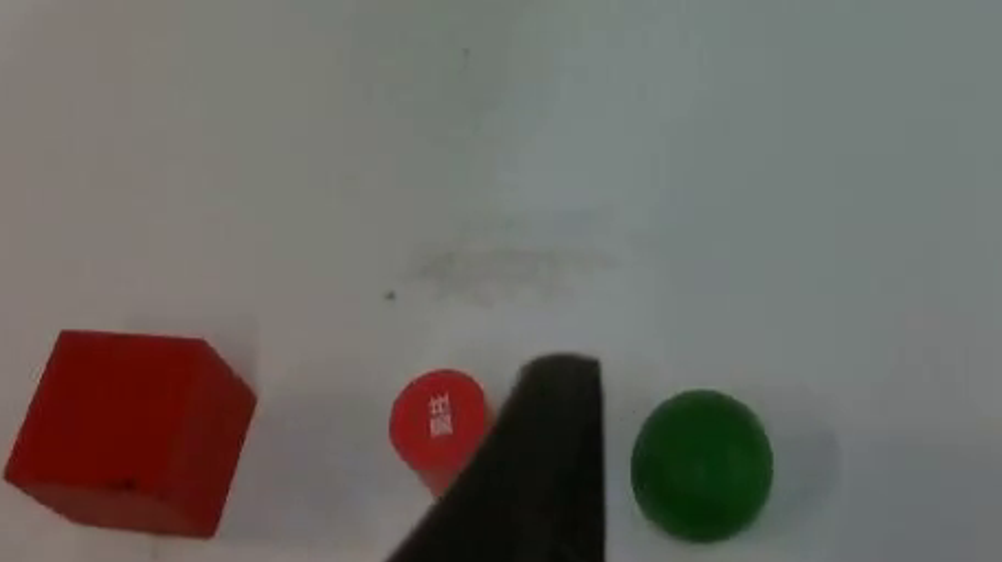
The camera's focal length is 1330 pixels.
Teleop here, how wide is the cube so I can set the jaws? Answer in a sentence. The cube measures 0.066 m across.
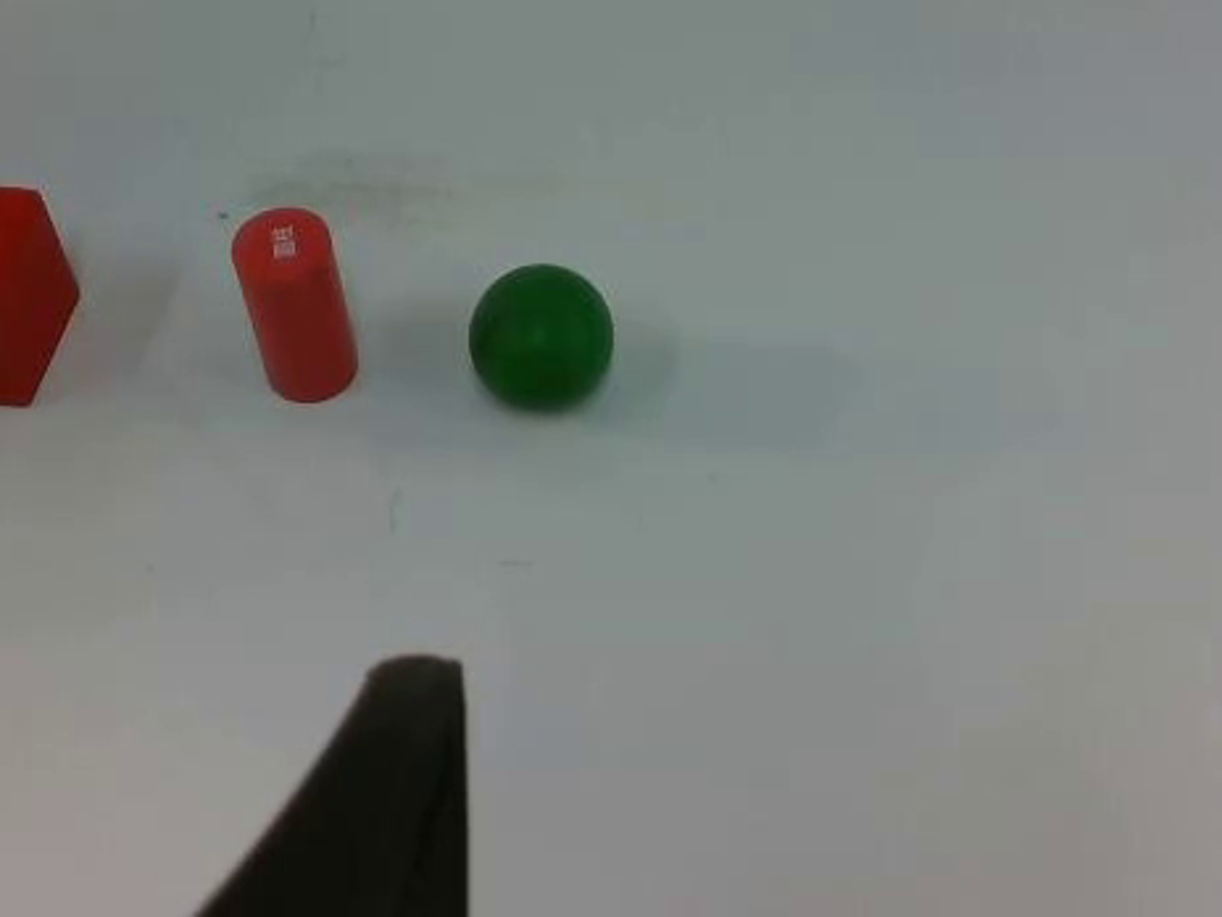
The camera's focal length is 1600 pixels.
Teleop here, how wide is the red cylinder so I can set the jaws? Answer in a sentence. The red cylinder measures 0.028 m across.
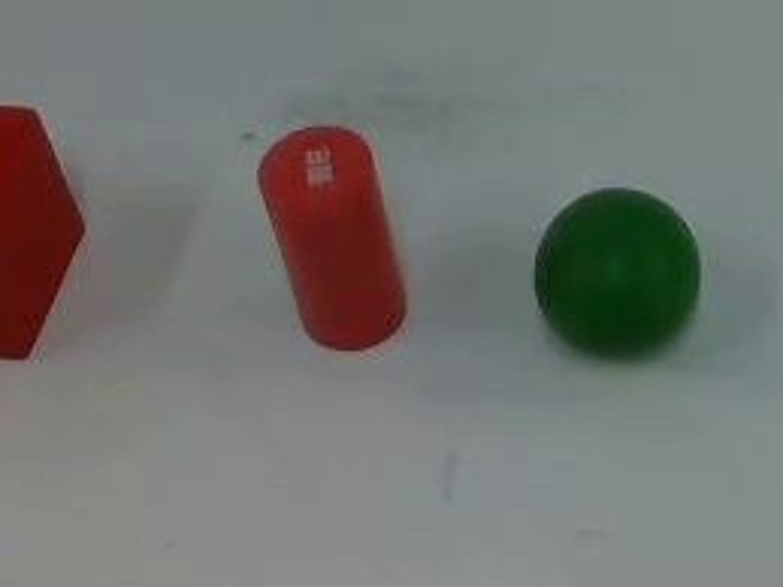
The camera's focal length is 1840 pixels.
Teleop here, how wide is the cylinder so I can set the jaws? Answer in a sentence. The cylinder measures 0.029 m across.
